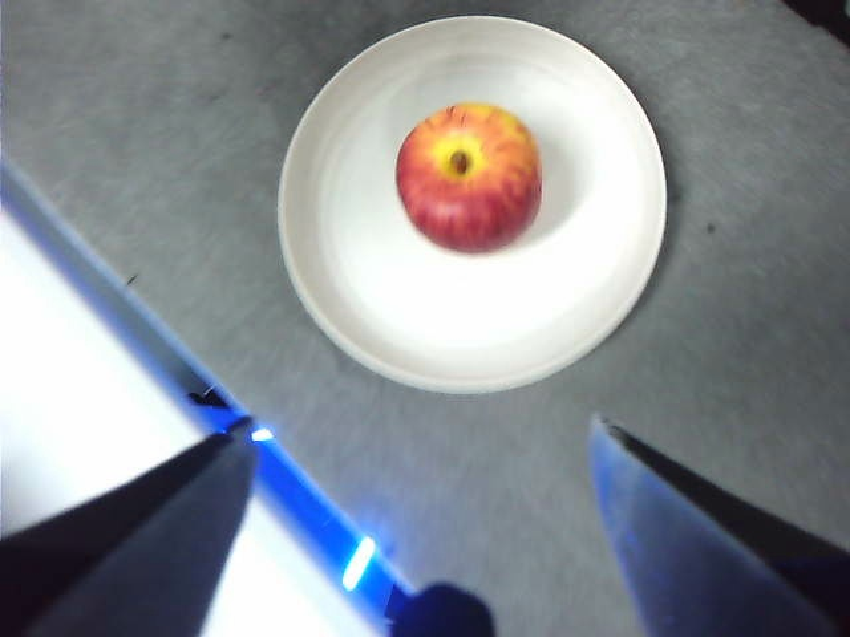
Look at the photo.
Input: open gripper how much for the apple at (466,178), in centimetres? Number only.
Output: 6.7
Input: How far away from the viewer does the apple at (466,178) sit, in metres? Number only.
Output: 0.269
